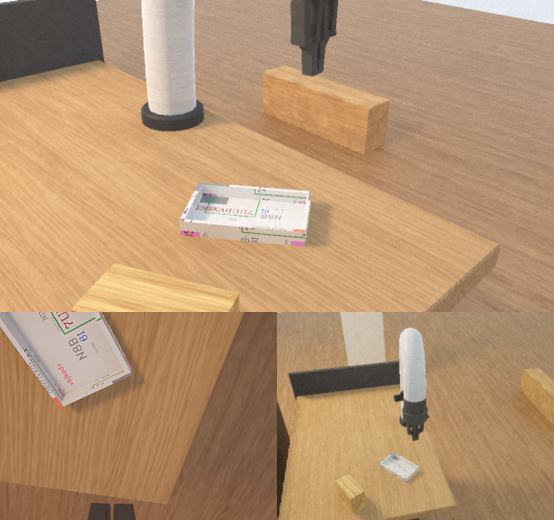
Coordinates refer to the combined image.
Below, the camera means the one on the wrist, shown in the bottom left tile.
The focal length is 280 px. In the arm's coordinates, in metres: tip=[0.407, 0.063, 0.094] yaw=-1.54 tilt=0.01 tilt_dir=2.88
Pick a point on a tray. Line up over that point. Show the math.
Tray: at (54, 323)
Where the gripper would land: (115, 378)
Error right in the picture ≈ -0.054 m
Error up in the picture ≈ 0.044 m
Picture right, in the arm's axes = (cos(yaw), sin(yaw)) = (cos(-1.54), sin(-1.54)) = (0.031, -1.000)
Picture up, in the arm's axes = (-sin(yaw), cos(yaw)) = (1.000, 0.031)
Move = error right · picture right + error up · picture up = -0.054 · (0.031, -1.000) + 0.044 · (1.000, 0.031) = (0.042, 0.055) m
Goal = tip + move = (0.407, 0.063) + (0.042, 0.055) = (0.449, 0.118) m
Length of the move = √(0.042² + 0.055²) = 0.069 m
Lined up before moving (within 0.02 m)? 0.069 ≥ 0.02, so no
